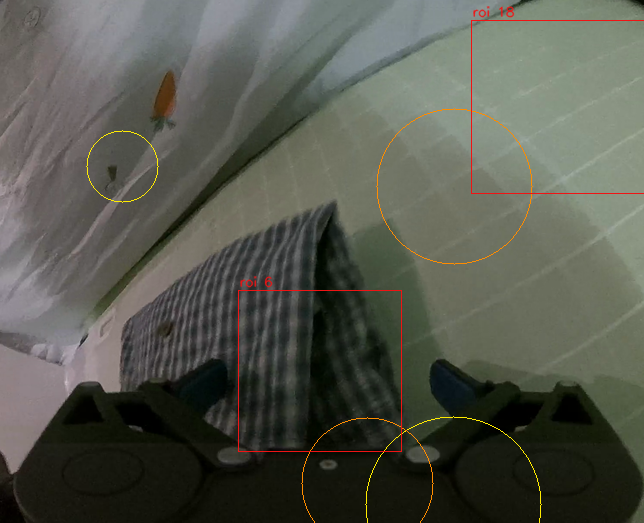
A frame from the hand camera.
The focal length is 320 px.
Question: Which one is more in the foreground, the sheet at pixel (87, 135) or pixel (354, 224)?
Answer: pixel (354, 224)

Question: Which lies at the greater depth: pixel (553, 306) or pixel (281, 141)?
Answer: pixel (281, 141)

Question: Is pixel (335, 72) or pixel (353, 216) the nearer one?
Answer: pixel (353, 216)

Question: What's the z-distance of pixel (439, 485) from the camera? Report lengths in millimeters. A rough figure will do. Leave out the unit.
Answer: 43

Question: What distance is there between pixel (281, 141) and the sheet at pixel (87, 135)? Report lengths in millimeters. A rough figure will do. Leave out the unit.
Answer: 267

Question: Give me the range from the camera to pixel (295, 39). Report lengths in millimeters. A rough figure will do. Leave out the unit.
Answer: 320

